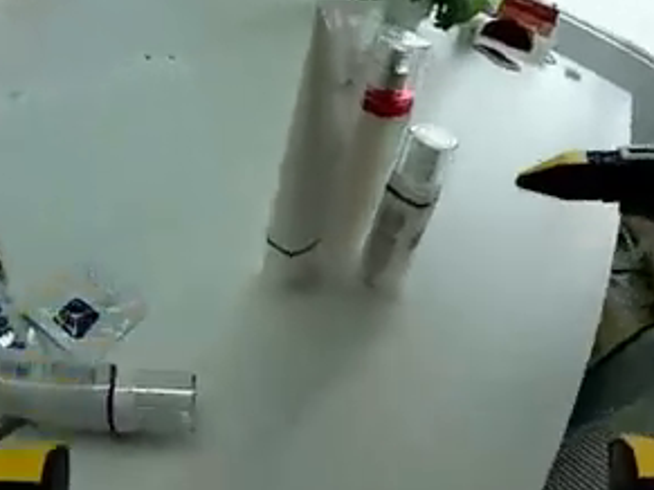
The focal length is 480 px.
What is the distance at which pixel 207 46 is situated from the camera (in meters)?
0.659

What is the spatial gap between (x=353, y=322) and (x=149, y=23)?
0.656 meters

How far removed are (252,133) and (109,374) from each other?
323 millimetres

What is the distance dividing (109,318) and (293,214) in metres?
0.129

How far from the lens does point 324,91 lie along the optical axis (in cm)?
22.9

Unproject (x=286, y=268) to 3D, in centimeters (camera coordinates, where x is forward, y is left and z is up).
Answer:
(30.9, 2.6, -1.5)

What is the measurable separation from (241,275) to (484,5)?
1.057 m

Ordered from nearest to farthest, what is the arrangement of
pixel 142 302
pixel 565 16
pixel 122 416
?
pixel 122 416 → pixel 142 302 → pixel 565 16

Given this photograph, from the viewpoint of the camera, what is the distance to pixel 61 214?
0.318 m

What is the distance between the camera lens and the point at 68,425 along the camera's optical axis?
19.8 centimetres

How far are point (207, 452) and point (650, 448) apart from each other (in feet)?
0.650

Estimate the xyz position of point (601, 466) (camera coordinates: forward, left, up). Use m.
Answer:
(0.249, -0.178, -0.146)

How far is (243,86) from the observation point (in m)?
0.567

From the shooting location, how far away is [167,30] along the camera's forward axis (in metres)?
0.684

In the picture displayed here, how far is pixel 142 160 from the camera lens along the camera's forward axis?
39.4 cm

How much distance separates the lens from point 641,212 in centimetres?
25.1

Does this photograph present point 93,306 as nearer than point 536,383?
Yes

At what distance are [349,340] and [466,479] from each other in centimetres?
11.5

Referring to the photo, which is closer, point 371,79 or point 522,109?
point 371,79

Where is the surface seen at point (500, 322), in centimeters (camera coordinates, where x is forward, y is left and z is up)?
(34.4, -13.2, -6.0)

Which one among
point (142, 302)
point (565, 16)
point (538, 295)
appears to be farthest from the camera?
point (565, 16)

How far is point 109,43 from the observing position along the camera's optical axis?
594 millimetres

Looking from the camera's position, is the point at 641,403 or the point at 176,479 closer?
the point at 176,479
